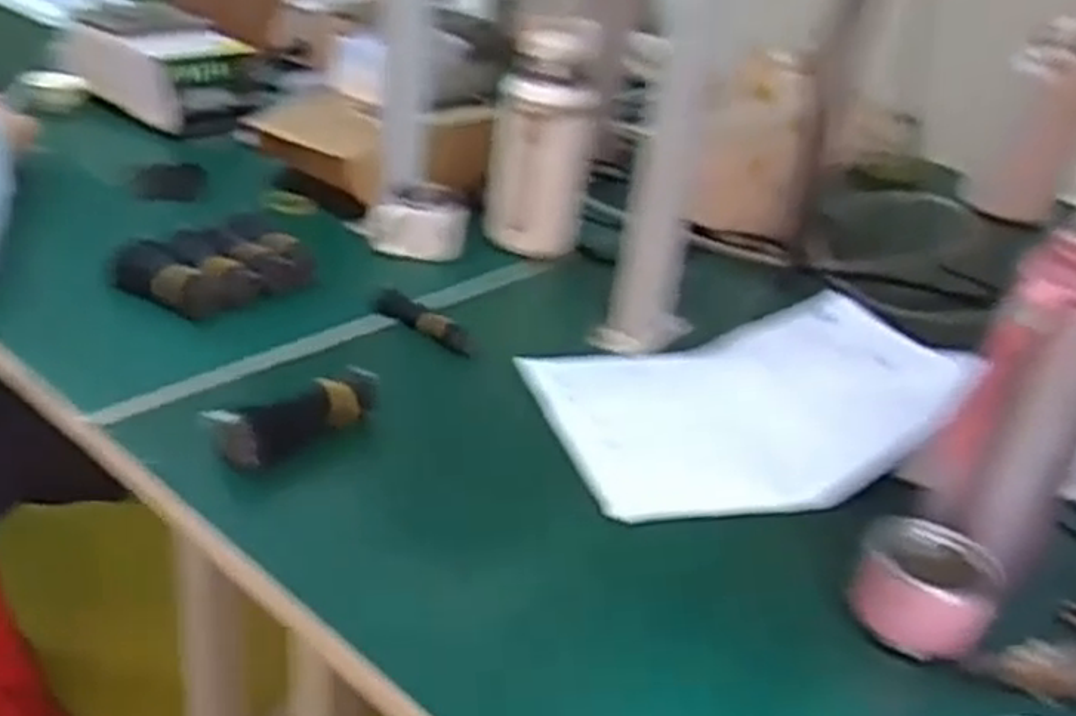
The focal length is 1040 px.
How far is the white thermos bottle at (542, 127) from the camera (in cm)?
102.4
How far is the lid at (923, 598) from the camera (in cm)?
61.2
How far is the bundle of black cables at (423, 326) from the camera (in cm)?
88.7
